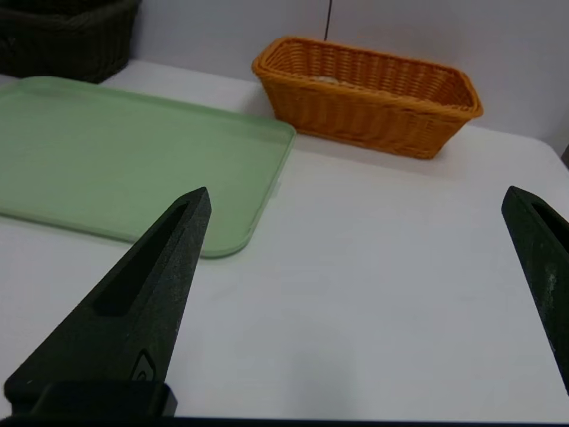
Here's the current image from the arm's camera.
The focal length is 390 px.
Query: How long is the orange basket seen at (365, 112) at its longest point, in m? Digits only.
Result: 0.268
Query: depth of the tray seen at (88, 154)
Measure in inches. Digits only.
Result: 16.4
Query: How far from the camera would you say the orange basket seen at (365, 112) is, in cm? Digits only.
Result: 47.7
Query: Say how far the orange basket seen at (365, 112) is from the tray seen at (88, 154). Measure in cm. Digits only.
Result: 32.2
